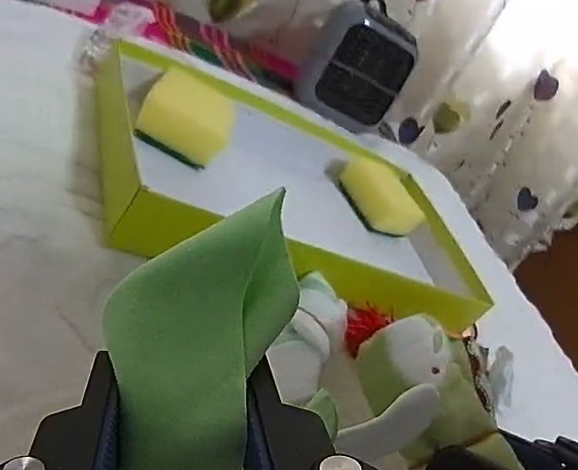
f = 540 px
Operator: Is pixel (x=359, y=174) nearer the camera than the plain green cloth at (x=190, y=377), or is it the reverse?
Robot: the plain green cloth at (x=190, y=377)
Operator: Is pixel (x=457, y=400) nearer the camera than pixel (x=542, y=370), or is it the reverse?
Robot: pixel (x=457, y=400)
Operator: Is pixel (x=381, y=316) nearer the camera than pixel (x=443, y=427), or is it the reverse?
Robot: pixel (x=443, y=427)
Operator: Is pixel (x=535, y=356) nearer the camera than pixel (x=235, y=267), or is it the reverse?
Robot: pixel (x=235, y=267)
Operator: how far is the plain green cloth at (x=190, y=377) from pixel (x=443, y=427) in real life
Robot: 12.9 cm
